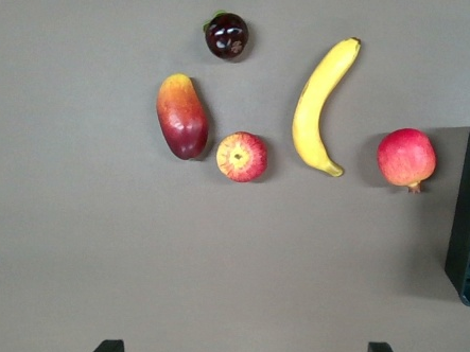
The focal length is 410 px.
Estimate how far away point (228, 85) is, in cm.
61.3
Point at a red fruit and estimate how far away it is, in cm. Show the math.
Location: (406, 155)
Opposite edges: (379, 146), (434, 169)
Size in pixels = √((434 - 379)² + (169 - 146)²) = 60 px
Real size ≈ 7.7 cm
Depth = focal length · real size / size in pixels = 410 · 7.7 / 60 = 52.6 cm
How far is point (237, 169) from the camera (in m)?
0.567
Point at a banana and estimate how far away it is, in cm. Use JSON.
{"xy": [343, 54], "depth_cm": 55.2}
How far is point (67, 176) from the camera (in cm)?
66.1
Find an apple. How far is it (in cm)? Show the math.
Location: (241, 153)
Opposite edges: (216, 156), (266, 156)
Size in pixels = 266 - 216 = 50 px
Real size ≈ 6.9 cm
Depth = focal length · real size / size in pixels = 410 · 6.9 / 50 = 56.6 cm
